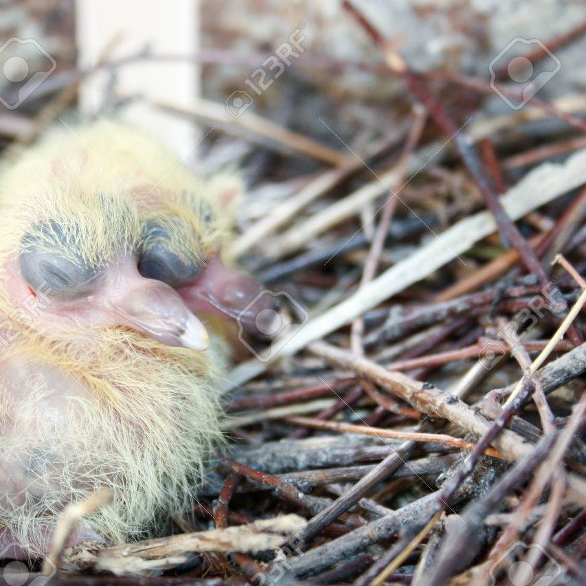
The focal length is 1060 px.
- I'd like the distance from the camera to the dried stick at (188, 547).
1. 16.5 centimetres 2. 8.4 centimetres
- 1
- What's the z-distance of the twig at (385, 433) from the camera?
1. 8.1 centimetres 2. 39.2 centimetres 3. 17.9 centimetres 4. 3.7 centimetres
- 3
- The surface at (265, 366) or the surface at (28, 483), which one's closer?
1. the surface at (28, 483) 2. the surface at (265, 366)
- 1
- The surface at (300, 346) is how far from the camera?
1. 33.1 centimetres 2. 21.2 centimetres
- 2
